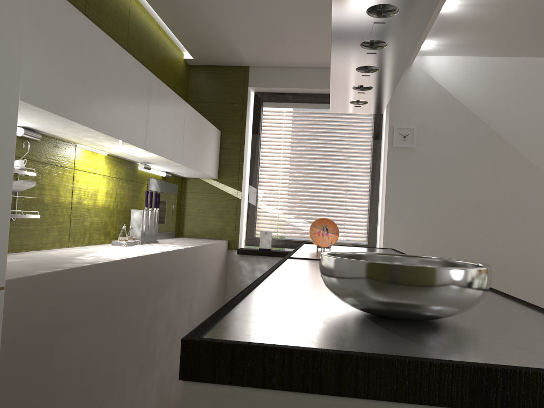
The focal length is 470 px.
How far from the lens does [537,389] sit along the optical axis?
21.9 inches

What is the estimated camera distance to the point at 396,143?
13.0 ft

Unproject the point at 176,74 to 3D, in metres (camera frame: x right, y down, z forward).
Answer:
(-0.81, -1.10, 3.99)

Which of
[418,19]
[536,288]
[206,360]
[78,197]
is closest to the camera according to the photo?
[206,360]

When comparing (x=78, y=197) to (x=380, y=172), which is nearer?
(x=78, y=197)

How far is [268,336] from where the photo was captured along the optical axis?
0.66 meters

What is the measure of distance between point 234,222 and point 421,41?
6.96ft

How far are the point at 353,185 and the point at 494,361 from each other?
12.3ft

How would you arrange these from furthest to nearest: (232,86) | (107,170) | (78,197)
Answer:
(232,86)
(107,170)
(78,197)

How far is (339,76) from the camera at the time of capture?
7.29ft

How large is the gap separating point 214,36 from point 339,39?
2064mm

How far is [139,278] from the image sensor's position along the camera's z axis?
2243 mm

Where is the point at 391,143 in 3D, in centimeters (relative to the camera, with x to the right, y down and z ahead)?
(101, -52, 399)

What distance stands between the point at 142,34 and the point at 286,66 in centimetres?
140

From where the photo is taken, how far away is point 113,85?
2150mm

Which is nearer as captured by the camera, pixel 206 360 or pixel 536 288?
pixel 206 360

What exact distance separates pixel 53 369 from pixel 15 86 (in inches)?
35.9

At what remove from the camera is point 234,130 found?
4263 mm

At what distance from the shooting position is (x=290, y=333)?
2.26 ft

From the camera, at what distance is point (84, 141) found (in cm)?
237

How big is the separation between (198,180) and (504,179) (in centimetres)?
261

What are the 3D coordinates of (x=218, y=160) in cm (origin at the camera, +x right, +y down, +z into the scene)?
(-48, -39, 424)

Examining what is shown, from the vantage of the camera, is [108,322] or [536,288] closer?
[108,322]
